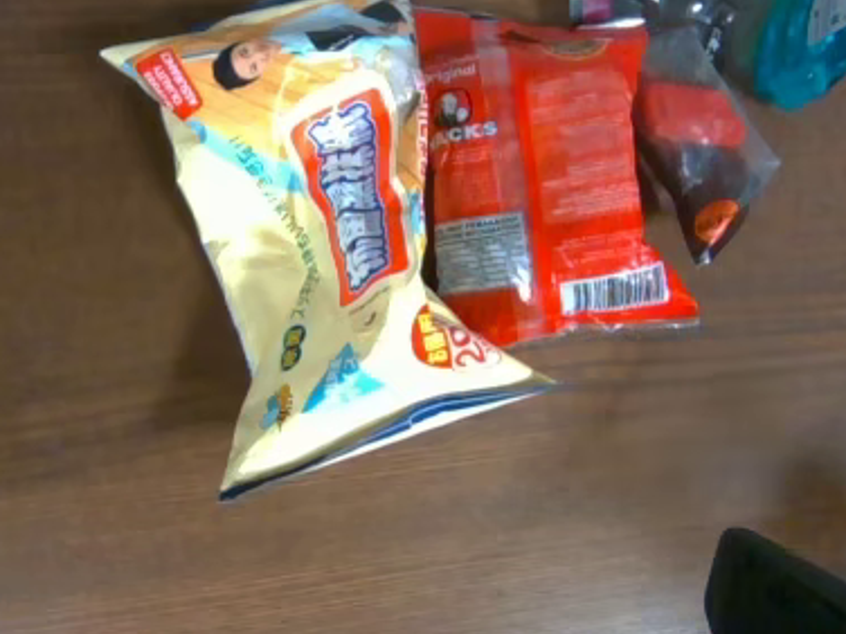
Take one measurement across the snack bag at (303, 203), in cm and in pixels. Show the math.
Real size ≈ 18.3 cm
Edges: (239, 15), (386, 441)
Size in pixels = √((386 − 239)² + (441 − 15)²) = 451 px
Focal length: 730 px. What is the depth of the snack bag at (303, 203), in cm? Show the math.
Depth = focal length × real size / size in pixels = 730 × 18.3 / 451 = 29.6 cm
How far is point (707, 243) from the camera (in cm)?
32.2
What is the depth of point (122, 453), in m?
0.319
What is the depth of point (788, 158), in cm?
36.8
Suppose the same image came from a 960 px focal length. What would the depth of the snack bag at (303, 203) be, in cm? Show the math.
Depth = focal length × real size / size in pixels = 960 × 18.3 / 451 = 39.0 cm
